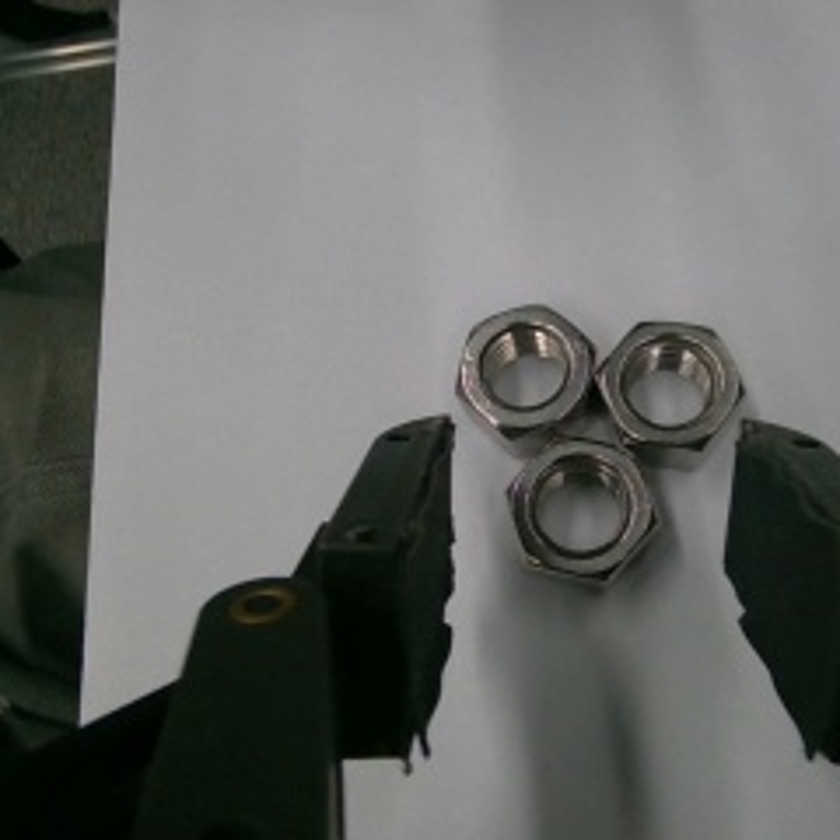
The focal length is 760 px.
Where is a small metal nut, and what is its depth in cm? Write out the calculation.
Location: (572, 463)
Opposite edges: (565, 444), (604, 582)
Size in the image = sqrt((604 - 565)^2 + (582 - 444)^2) = 143 px
True size: about 2.2 cm
Depth = focal length * true size / size in the image = 760 * 2.2 / 143 = 11.7 cm
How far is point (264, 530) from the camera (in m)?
0.131
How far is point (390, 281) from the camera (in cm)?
14.3
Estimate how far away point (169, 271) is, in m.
0.149
